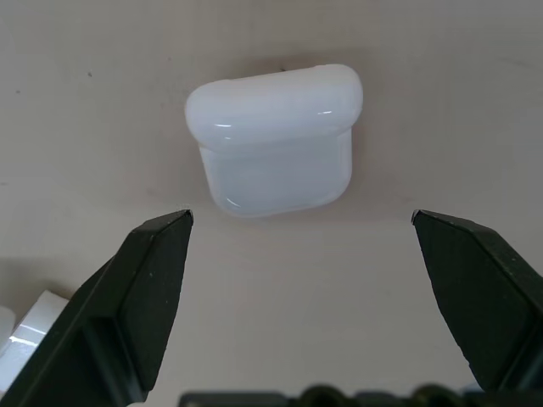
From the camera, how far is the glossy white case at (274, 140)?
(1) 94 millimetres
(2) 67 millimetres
(1) 94 millimetres
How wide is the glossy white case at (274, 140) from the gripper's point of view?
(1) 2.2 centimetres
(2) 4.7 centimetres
(2) 4.7 centimetres
